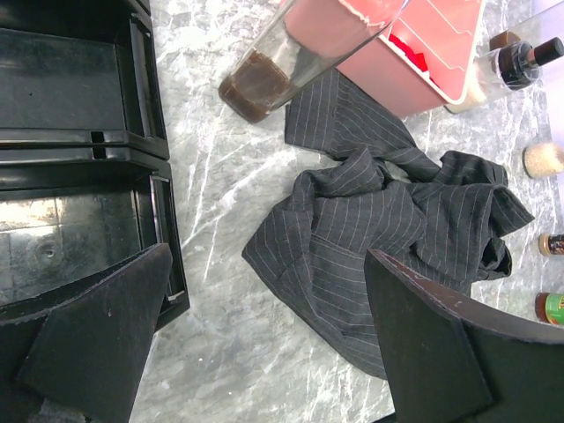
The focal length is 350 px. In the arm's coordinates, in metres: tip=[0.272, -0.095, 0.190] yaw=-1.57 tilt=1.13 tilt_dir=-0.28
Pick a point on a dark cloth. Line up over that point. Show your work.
Dark cloth: pixel (441, 224)
Where the gripper would land: (180, 262)
Gap right in the picture ≈ 0.278 m
Gap up in the picture ≈ 0.050 m
Picture right, in the arm's axes = (cos(yaw), sin(yaw)) = (cos(-1.57), sin(-1.57)) = (0.001, -1.000)
Picture up, in the arm's axes = (-sin(yaw), cos(yaw)) = (1.000, 0.001)
Move = gap right × picture right + gap up × picture up = 0.278 × (0.001, -1.000) + 0.050 × (1.000, 0.001) = (0.050, -0.278) m
Goal = tip + move = (0.272, -0.095) + (0.050, -0.278) = (0.322, -0.373) m
Distance to move = √(0.050² + (-0.278)²) = 0.282 m
Lined up to begin with (within 0.02 m)? 0.282 ≥ 0.02, so no
